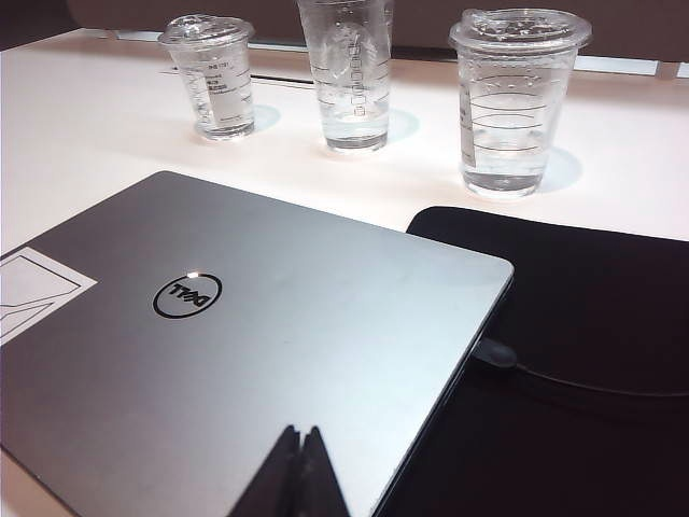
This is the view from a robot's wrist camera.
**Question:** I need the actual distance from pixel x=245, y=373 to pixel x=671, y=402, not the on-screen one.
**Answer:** approximately 8.0 inches

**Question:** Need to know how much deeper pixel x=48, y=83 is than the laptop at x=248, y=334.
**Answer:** approximately 20.6 inches

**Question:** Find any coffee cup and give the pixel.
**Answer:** x=216, y=75

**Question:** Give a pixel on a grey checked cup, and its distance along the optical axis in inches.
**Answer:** not found

